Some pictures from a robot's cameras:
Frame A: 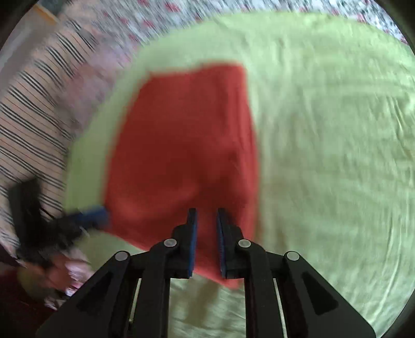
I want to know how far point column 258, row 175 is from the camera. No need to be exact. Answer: 163 millimetres
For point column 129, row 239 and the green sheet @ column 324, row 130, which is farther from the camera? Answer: point column 129, row 239
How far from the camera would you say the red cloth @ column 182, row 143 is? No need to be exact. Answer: 191 millimetres
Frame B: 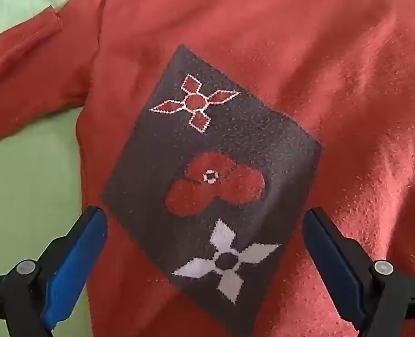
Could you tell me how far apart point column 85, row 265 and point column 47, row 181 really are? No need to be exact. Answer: 170 millimetres
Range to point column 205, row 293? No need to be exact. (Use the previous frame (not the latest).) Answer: 146 millimetres
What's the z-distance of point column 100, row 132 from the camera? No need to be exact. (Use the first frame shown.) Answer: 413 millimetres
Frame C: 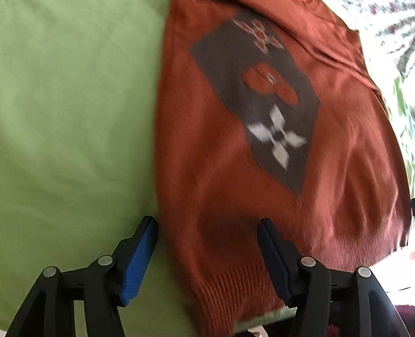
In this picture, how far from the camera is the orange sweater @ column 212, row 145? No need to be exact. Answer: 141 millimetres
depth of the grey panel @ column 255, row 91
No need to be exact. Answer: 167 millimetres
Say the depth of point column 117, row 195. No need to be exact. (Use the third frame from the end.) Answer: 220 millimetres
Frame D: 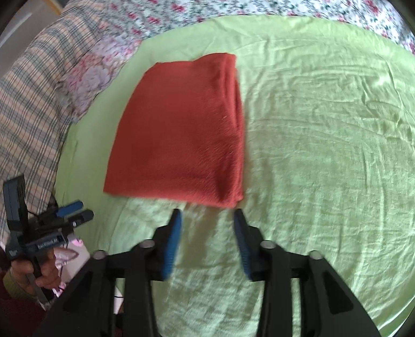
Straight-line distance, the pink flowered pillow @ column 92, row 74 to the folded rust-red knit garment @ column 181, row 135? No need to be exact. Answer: 649 millimetres
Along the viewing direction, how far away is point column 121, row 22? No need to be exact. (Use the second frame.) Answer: 272 millimetres
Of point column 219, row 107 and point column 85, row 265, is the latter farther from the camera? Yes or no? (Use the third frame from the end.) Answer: no
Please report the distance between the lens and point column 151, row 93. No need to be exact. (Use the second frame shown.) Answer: 234 millimetres
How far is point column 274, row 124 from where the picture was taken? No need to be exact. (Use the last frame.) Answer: 210 millimetres
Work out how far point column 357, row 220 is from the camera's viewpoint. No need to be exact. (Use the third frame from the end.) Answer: 169 millimetres
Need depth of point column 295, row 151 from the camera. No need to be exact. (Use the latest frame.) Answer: 175 millimetres
